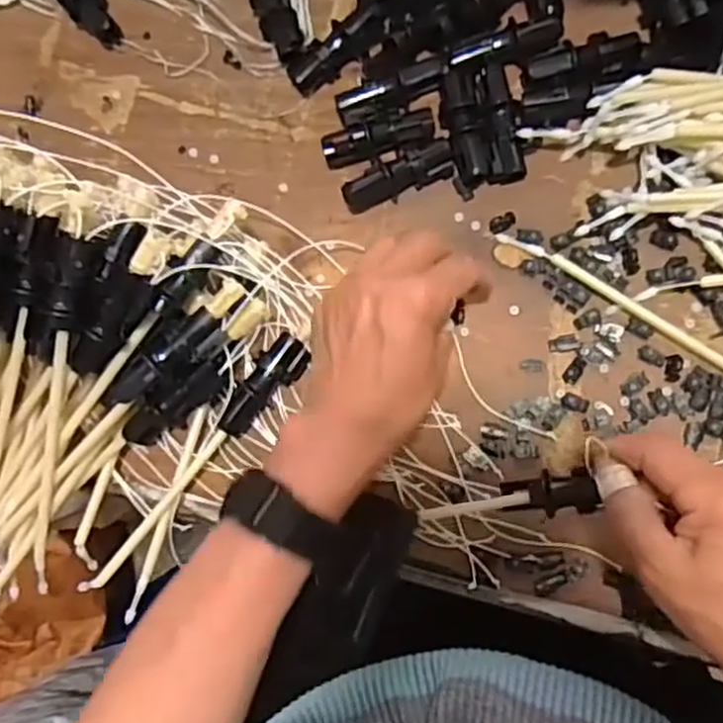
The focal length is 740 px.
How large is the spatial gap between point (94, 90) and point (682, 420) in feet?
1.35

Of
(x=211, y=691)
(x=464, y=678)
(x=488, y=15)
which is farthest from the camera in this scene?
(x=488, y=15)

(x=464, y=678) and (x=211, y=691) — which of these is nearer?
(x=211, y=691)

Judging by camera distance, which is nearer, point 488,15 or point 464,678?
point 464,678

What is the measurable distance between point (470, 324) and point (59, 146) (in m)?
0.28

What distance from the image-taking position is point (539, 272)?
0.43 m

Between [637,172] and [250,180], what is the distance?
0.23 m

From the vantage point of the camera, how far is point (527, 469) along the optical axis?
0.41m

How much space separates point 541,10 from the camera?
0.44 meters

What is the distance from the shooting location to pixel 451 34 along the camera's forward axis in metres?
0.42

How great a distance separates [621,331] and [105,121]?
0.34 metres

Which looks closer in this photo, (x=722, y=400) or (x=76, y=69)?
(x=722, y=400)

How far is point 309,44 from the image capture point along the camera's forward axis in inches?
17.98

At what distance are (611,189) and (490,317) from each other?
0.10m

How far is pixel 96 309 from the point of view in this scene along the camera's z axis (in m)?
0.39

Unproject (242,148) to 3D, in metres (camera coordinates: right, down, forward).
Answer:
(-0.073, -0.131, 0.472)

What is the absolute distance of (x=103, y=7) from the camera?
48.5 cm

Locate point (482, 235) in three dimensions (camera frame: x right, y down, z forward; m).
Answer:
(0.073, -0.074, 0.443)

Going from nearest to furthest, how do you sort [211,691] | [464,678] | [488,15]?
[211,691] → [464,678] → [488,15]

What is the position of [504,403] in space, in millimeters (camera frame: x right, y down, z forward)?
(83, 25, 424)

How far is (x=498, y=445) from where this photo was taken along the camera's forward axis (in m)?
0.42

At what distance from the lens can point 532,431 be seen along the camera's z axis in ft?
1.34

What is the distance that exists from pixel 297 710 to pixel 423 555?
11.5 cm
